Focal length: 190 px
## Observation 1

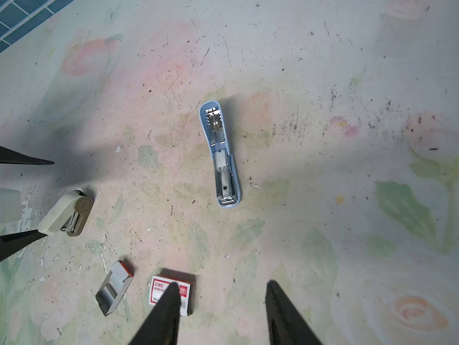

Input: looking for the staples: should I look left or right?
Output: left
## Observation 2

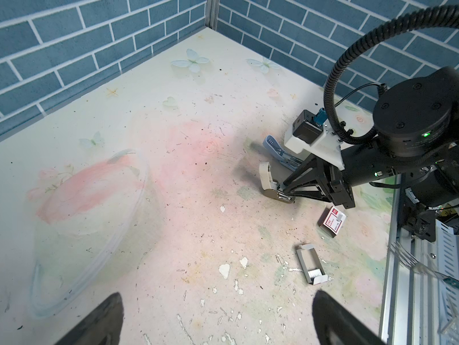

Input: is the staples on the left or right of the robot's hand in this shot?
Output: right
